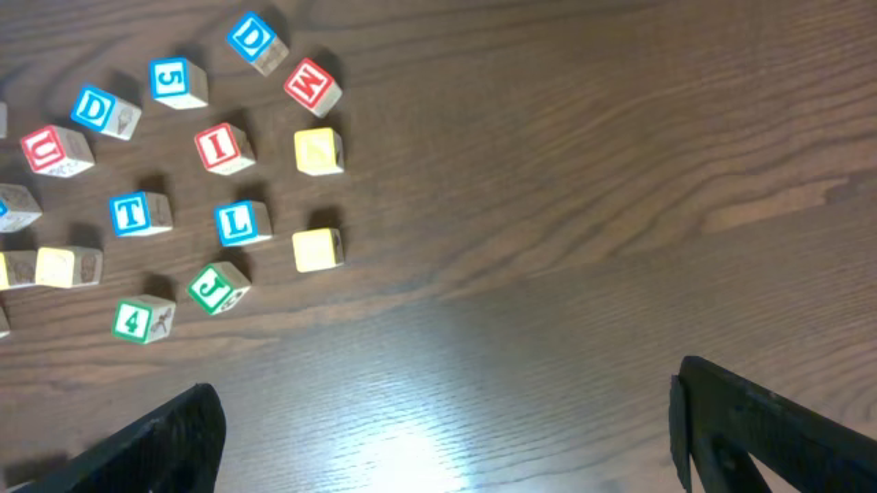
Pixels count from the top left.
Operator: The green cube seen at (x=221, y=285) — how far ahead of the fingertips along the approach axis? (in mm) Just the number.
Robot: 232
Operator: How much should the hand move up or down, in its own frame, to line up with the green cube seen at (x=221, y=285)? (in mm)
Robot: down 104
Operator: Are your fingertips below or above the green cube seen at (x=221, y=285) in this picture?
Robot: below
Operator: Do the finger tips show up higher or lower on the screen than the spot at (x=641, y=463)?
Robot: higher
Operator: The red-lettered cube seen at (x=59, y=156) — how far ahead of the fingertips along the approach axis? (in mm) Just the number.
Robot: 277
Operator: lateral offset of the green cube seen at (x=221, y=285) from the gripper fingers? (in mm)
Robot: left 170
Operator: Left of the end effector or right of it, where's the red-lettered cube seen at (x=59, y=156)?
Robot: left
